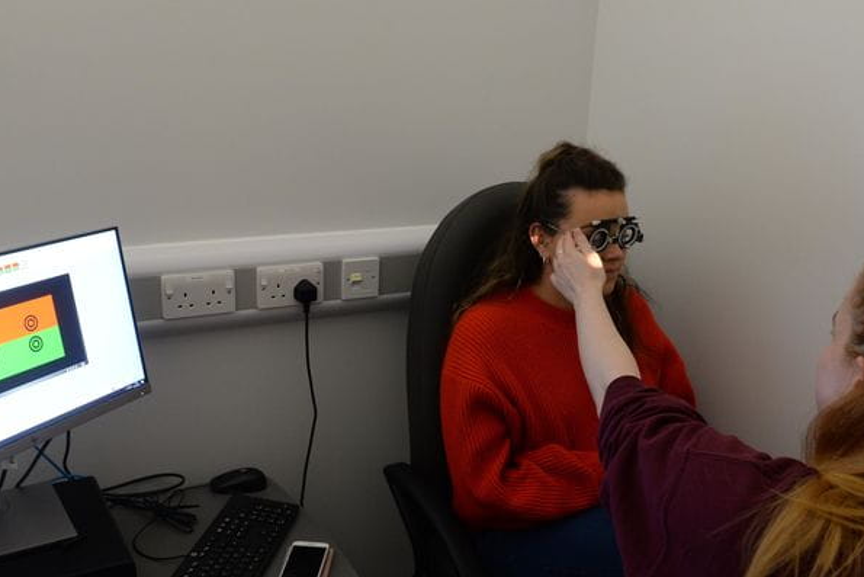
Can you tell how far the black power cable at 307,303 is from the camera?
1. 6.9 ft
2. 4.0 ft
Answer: 1.
